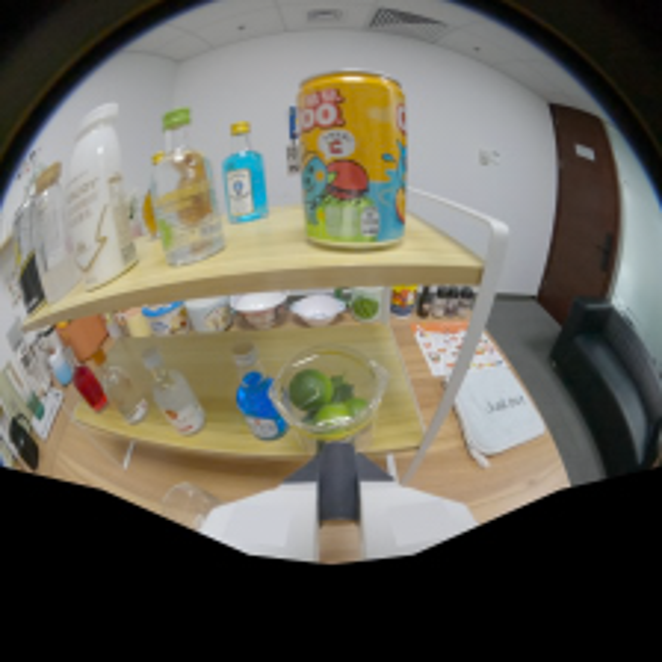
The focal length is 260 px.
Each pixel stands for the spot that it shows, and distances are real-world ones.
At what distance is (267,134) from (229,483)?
6.450 feet

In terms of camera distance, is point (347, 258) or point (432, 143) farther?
point (432, 143)

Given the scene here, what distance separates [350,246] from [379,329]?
0.815ft

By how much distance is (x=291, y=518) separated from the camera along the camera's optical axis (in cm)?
6.5

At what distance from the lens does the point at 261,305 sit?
62.0 centimetres

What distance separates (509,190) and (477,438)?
232.1 cm

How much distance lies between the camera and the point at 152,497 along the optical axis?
0.273m

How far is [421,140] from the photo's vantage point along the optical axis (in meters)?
1.413

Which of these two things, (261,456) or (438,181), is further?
(438,181)

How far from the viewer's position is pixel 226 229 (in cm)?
18.9

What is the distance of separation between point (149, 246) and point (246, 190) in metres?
0.109

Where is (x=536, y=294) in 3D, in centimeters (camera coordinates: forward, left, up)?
(222.0, -234.2, 44.4)

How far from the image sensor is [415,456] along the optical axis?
0.220 metres

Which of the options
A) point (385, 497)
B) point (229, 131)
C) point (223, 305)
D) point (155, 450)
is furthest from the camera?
point (229, 131)

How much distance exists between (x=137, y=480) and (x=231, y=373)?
0.303 m

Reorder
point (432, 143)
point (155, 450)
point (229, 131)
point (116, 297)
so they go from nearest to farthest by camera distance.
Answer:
point (116, 297)
point (155, 450)
point (229, 131)
point (432, 143)

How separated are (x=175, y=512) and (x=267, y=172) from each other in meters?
1.953

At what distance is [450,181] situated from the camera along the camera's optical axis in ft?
5.260

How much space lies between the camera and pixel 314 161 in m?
0.099

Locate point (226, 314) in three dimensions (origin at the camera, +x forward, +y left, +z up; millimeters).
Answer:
(613, 265, 46)

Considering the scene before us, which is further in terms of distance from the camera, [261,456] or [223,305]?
[223,305]

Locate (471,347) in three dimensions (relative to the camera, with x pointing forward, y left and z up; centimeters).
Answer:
(13.6, -8.2, -0.8)

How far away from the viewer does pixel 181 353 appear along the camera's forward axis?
326 millimetres
